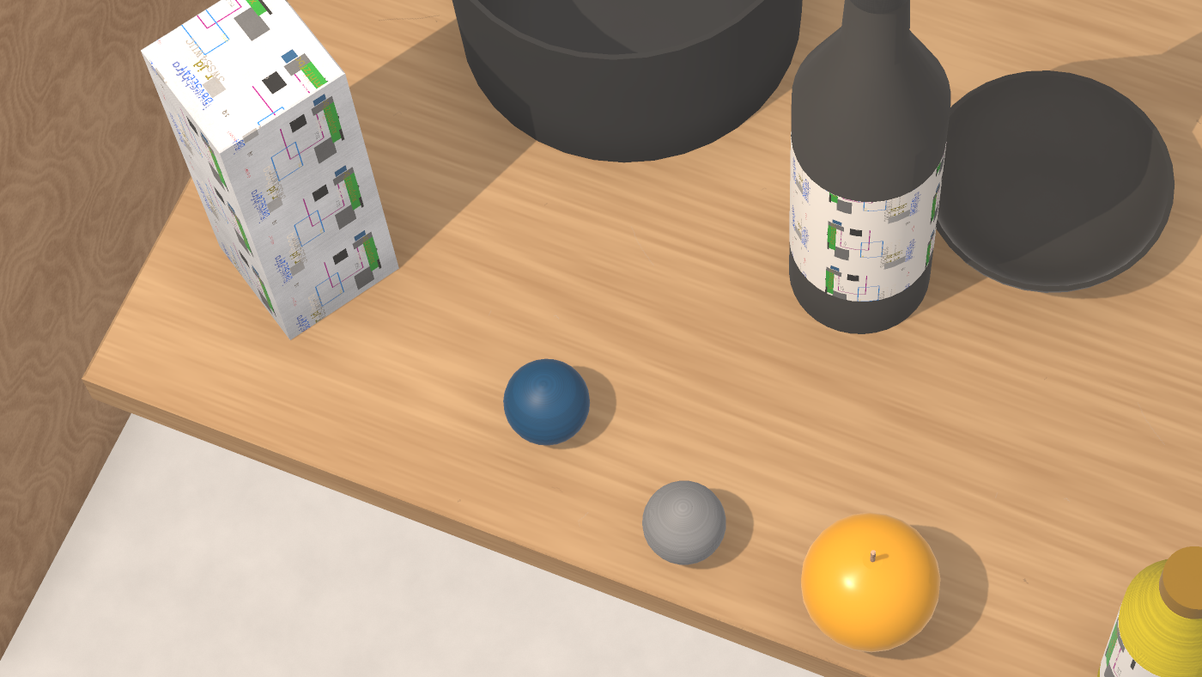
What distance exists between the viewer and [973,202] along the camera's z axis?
4.827 feet

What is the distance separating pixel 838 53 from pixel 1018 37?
0.298 metres

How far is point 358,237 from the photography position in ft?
4.669

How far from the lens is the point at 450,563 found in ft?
7.241

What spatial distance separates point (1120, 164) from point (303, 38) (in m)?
0.459

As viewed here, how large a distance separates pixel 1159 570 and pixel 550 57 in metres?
0.411

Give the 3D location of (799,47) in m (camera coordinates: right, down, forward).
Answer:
(0.112, -0.163, 1.524)

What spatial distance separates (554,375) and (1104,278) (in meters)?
0.292

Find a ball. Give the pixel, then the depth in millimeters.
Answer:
(546, 402), 1393 millimeters

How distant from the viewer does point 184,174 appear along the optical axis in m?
2.212

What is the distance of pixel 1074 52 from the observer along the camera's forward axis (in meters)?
1.513

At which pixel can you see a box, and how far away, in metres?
[275, 156], 1.309 metres

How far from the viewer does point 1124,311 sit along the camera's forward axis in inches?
56.85

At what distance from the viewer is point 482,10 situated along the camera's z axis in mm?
1411

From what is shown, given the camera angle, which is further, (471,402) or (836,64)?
(471,402)

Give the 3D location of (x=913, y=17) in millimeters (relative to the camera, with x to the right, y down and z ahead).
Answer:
(176, -181, 1528)

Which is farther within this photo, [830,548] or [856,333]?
[856,333]

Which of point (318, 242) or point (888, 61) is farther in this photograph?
point (318, 242)

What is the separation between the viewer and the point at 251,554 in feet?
7.283
